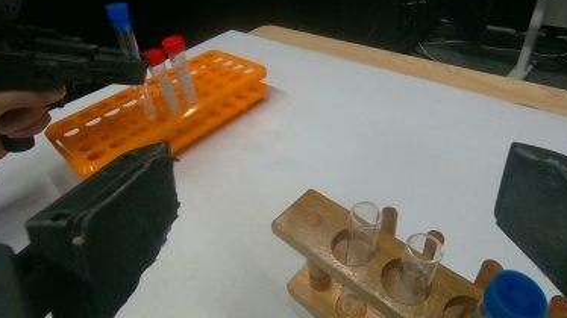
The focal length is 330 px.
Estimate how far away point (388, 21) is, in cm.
160.6
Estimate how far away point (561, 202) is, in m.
0.068
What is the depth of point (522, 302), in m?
0.107
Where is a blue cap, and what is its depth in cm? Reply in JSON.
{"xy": [514, 299], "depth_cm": 10.8}
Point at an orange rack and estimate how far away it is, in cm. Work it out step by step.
Pixel: (108, 129)
Edge pixels: (67, 160), (264, 68)
Size in pixels = sqrt((264 - 67)^2 + (160 - 68)^2) = 217 px
Physical size ≈ 23.9 cm
Depth = focal length * physical size / size in pixels = 330 * 23.9 / 217 = 36.3 cm
